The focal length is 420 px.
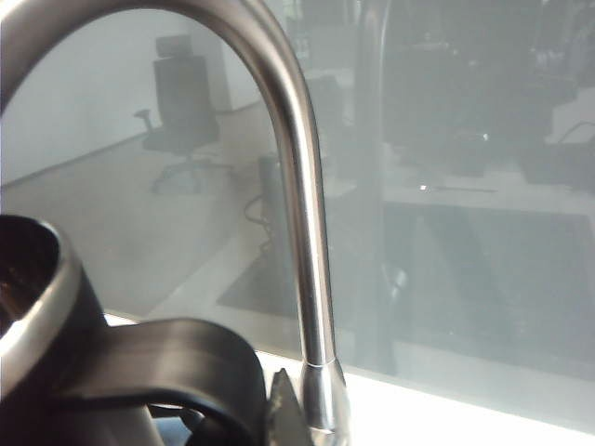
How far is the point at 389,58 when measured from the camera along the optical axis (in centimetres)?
26.8

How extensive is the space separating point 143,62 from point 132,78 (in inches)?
0.75

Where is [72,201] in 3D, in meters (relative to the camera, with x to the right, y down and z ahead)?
(-0.241, -0.022, 0.447)

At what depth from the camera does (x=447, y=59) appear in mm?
256

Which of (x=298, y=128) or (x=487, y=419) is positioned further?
(x=487, y=419)

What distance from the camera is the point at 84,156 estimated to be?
411 mm

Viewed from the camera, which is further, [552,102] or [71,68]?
[71,68]

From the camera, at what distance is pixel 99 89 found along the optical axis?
0.369m

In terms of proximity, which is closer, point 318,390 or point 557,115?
point 557,115

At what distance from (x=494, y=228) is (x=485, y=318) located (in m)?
0.076

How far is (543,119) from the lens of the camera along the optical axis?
9.84 inches

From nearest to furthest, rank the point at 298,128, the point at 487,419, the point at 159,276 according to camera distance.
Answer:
1. the point at 298,128
2. the point at 487,419
3. the point at 159,276

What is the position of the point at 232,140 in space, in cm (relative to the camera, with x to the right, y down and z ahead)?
(-5.6, -6.5, 33.7)

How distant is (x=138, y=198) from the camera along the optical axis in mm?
408

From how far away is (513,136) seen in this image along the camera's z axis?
0.853 ft

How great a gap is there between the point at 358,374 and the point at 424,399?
6.2 centimetres

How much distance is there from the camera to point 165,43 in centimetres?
32.3

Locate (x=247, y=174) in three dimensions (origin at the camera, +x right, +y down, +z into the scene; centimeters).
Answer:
(-4.5, -3.9, 34.6)

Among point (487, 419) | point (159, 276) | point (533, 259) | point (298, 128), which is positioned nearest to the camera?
point (298, 128)

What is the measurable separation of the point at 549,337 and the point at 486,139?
156mm

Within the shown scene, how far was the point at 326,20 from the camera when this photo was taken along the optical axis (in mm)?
271

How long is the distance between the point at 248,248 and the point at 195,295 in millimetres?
98

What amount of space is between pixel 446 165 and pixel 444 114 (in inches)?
1.34
